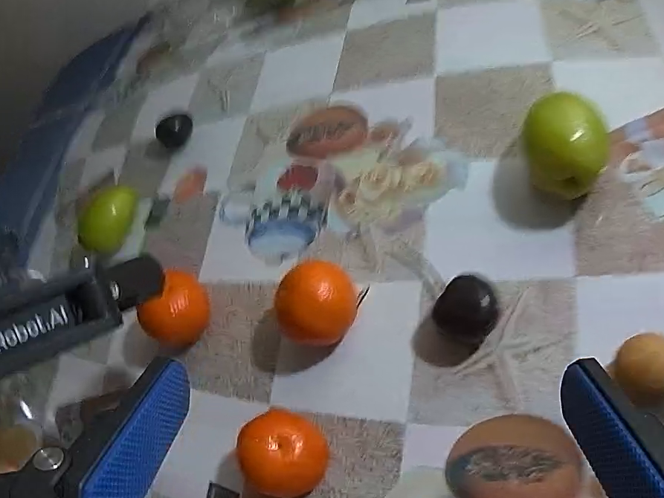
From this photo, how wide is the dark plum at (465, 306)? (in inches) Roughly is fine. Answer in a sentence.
The dark plum at (465, 306) measures 1 in across.
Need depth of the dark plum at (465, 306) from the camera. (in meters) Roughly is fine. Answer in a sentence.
The depth of the dark plum at (465, 306) is 0.17 m.
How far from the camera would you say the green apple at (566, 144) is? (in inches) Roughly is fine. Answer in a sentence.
In camera coordinates, the green apple at (566, 144) has a depth of 7 in.
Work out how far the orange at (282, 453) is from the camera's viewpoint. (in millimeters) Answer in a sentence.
From the lens, the orange at (282, 453) is about 158 mm away.
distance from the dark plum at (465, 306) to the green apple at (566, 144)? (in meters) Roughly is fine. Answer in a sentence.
A straight line from the dark plum at (465, 306) to the green apple at (566, 144) would be 0.07 m long.
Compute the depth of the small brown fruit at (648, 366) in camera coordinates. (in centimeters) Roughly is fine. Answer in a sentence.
Relative to the camera, the small brown fruit at (648, 366) sits at a depth of 13 cm.
